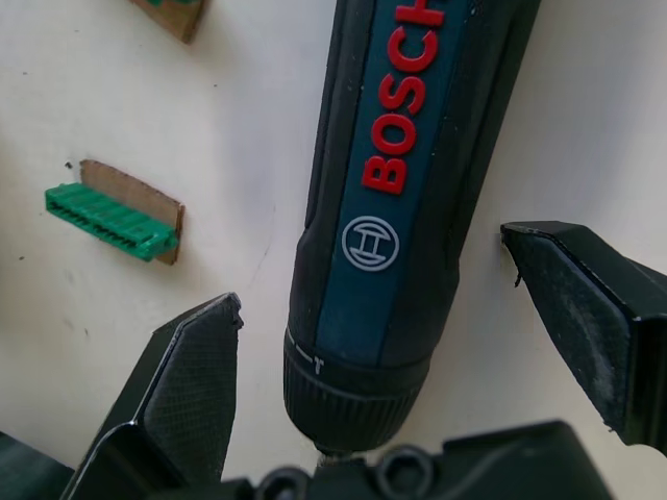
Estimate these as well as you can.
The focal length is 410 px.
Prompt: Is the gap between the camera and the spot at (338, 379) smaller than 20 cm?
(1) No
(2) Yes
Response: (2) Yes

Prompt: Is the gap between the camera and the spot at (208, 130) smaller than 30 cm?
(1) No
(2) Yes
Response: (2) Yes

Prompt: Is the gap between the camera and the spot at (340, 239) smaller than 4.1 cm?
(1) Yes
(2) No
Response: (2) No

Prompt: Is the gap between the camera and the spot at (106, 55) smaller than 5.6 cm?
(1) Yes
(2) No
Response: (2) No

Prompt: Is the gap between the camera and the spot at (277, 192) smaller than 20 cm?
(1) No
(2) Yes
Response: (2) Yes

Prompt: Is the gap between the camera and the spot at (182, 360) smaller than 20 cm?
(1) No
(2) Yes
Response: (2) Yes

Prompt: From this vantage point, how far off is the spot at (350, 175)?
(1) 4.2 cm
(2) 33.0 cm
(3) 16.5 cm
(4) 8.3 cm
Response: (4) 8.3 cm

